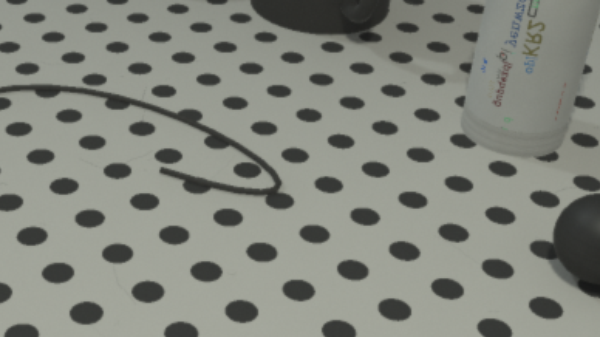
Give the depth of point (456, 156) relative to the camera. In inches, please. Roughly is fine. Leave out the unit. 22
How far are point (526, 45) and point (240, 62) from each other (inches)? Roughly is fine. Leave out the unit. 7
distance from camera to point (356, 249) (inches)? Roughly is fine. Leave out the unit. 19
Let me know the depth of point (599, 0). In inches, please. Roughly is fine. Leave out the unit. 21
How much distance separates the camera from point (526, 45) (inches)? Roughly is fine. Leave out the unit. 21
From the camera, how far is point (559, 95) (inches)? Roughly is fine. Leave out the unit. 22
